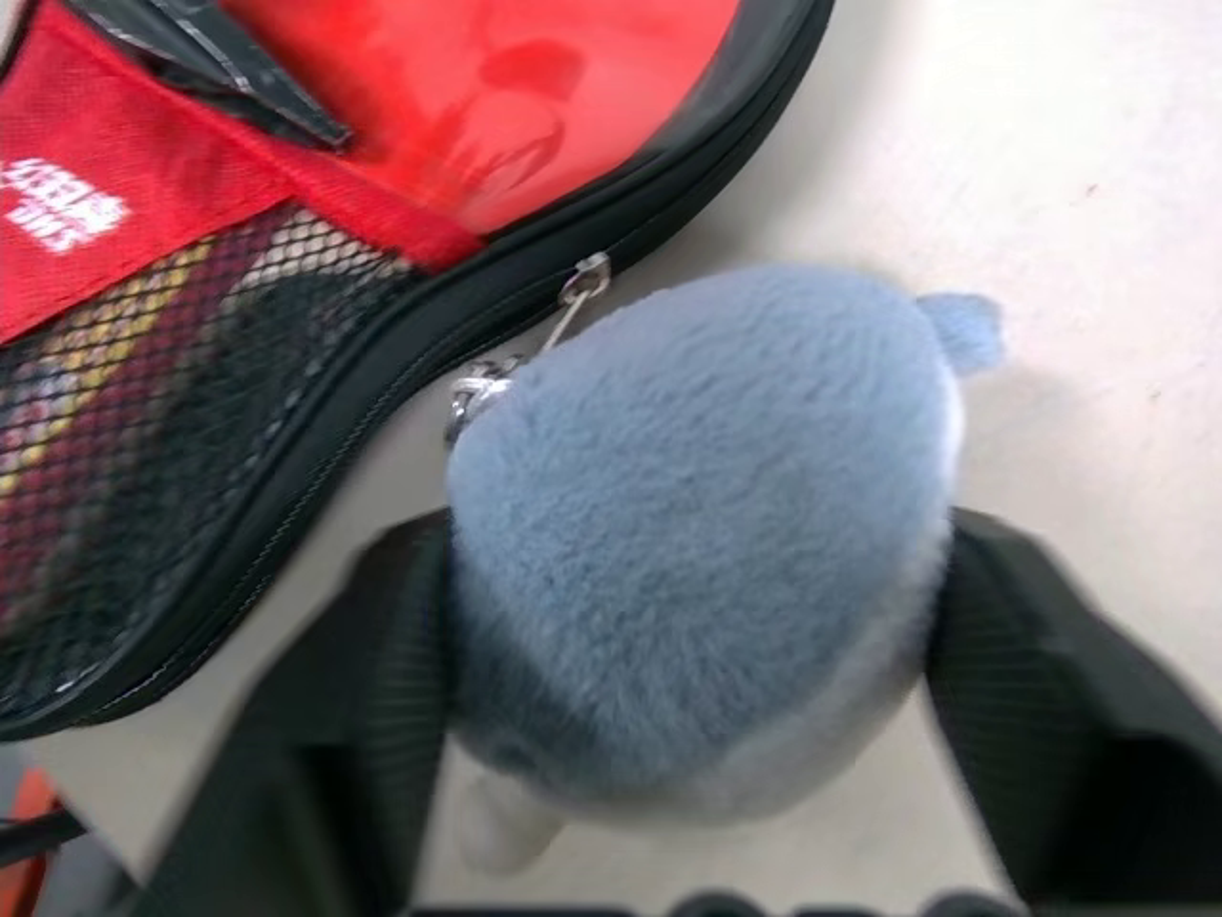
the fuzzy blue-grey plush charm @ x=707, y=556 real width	2 inches
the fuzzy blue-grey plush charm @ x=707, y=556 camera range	3 inches
